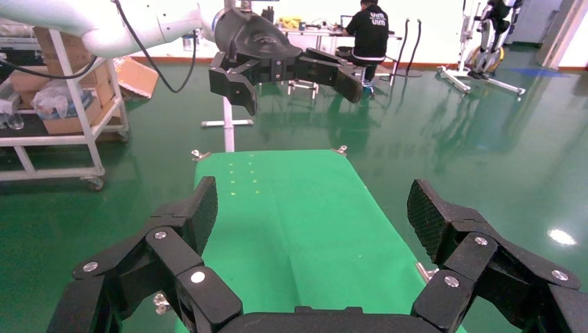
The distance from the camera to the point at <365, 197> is 102.6 cm.
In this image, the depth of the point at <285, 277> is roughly 76.4 cm.
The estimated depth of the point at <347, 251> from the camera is 83.2 cm.
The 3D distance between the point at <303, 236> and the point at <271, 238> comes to 9.2 cm.
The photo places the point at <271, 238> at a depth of 87.4 cm.
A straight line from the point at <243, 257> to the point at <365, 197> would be 45.7 cm long.
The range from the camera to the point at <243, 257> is 81.7 cm.
